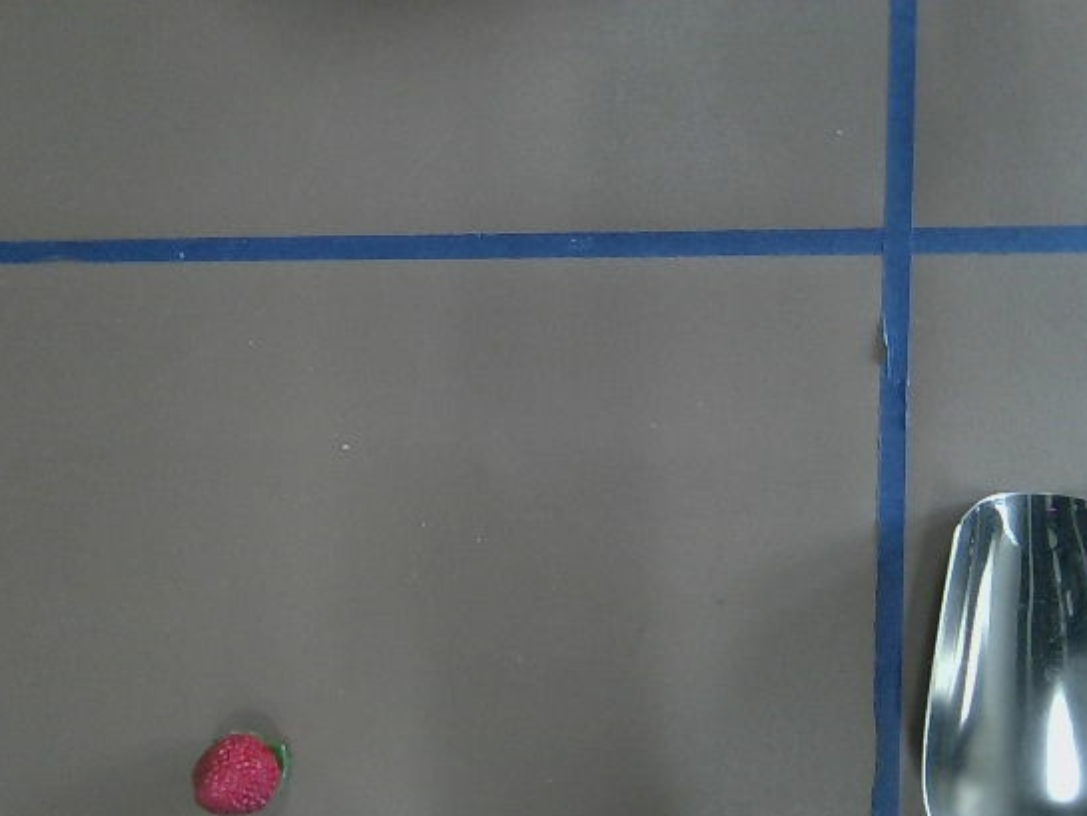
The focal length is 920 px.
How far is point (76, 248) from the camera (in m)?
0.390
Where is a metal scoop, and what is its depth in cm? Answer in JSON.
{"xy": [1068, 697], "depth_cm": 32.0}
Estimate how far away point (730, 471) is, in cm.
35.3
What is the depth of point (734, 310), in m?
0.354
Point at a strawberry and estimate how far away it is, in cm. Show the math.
Location: (238, 773)
Opposite edges: (197, 763), (277, 786)
Span in the image = √((277 - 197)² + (786 - 763)²) = 83 px
True span ≈ 3.1 cm
Depth = focal length × true span / span in the image = 920 × 3.1 / 83 = 34.4 cm
